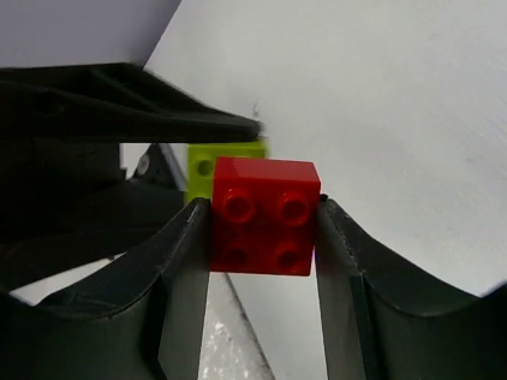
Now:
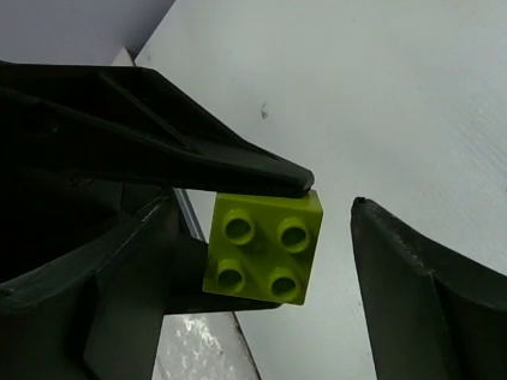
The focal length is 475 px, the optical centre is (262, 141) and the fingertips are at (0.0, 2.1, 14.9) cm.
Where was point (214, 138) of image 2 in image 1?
[182, 106]
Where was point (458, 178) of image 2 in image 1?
[429, 154]
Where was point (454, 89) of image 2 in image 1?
[419, 72]
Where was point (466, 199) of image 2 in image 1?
[437, 172]
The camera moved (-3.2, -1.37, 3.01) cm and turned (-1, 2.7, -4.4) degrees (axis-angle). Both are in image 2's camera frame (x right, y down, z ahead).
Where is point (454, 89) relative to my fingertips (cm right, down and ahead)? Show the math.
In image 1: (419, 72)
Lens distortion: small
Without the rotation = (419, 72) rotated by (1, -2.7, 4.4) degrees = (400, 76)
Shift in x = 400 − 454 = -54 px
Pixels from centre = 400 − 262 = 138 px
Depth = (focal length × move right − pixels from centre × move ahead) ÷ shift = (475 × (-3.2) − 138 × 3.01) ÷ (-54) = (-1520 − 415.38) ÷ (-54) = -1935.38 ÷ (-54) = 35.8 cm
Right of the camera = (x − centre x) × depth ÷ focal length = (454 − 262) × 35.8 ÷ 475 = 14.5 cm
Down from the camera = (y − centre y) × depth ÷ focal length = (89 − 141) × 35.8 ÷ 475 = -3.9 cm
Offset = (right, down, depth) − fingertips = (14.5, -3.9, 35.8) − (0.0, 2.1, 14.9) = (14.5, -6.0, 20.9) cm
Between the fingers? no
